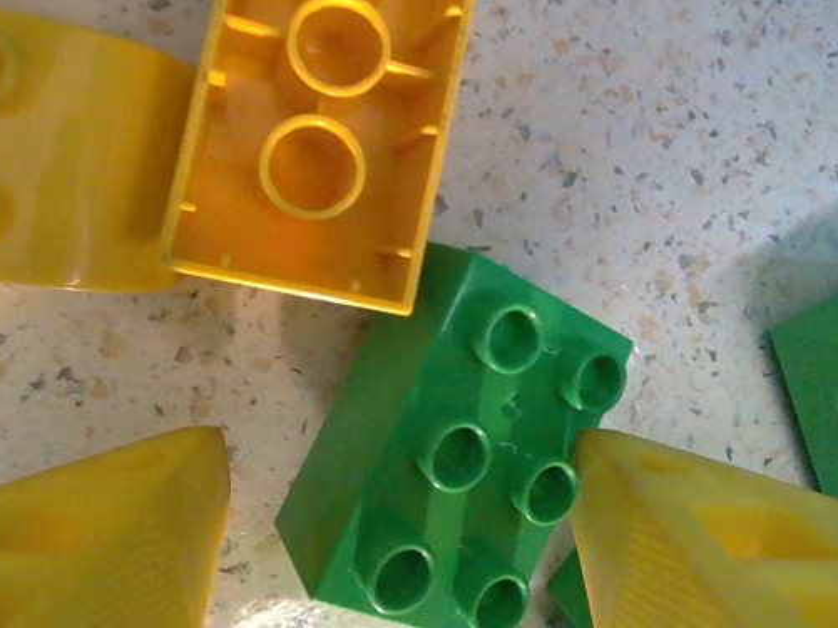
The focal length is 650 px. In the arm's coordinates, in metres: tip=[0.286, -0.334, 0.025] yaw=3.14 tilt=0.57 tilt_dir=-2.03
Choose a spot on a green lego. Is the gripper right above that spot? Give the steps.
Green lego: pixel (455, 469)
Going straight down, the gripper lands at: (396, 464)
Gap right in the picture ≈ 0.004 m
Gap up in the picture ≈ 0.003 m
Picture right, in the arm's axes = (cos(yaw), sin(yaw)) = (cos(3.14), sin(3.14)) = (-1.000, 0.002)
Picture up, in the arm's axes = (-sin(yaw), cos(yaw)) = (-0.002, -1.000)
Move = gap right × picture right + gap up × picture up = 0.004 × (-1.000, 0.002) + 0.003 × (-0.002, -1.000) = (-0.004, -0.003) m
Target = tip + move = (0.286, -0.334) + (-0.004, -0.003) = (0.282, -0.337) m
Length of the move = √((-0.004)² + (-0.003)²) = 0.005 m
Lined up (within 0.02 m)? 0.005 < 0.02, so yes
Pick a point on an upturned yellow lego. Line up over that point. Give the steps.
Upturned yellow lego: pixel (330, 76)
Going straight down, the gripper lands at: (396, 464)
Gap right in the picture ≈ -0.011 m
Gap up in the picture ≈ 0.054 m
Picture right, in the arm's axes = (cos(yaw), sin(yaw)) = (cos(3.14), sin(3.14)) = (-1.000, 0.002)
Picture up, in the arm's axes = (-sin(yaw), cos(yaw)) = (-0.002, -1.000)
Move = gap right × picture right + gap up × picture up = -0.011 × (-1.000, 0.002) + 0.054 × (-0.002, -1.000) = (0.011, -0.054) m
Target = tip + move = (0.286, -0.334) + (0.011, -0.054) = (0.297, -0.388) m
Length of the move = √(0.011² + (-0.054)²) = 0.055 m
Lined up to begin with (within 0.02 m)? 0.055 ≥ 0.02, so no
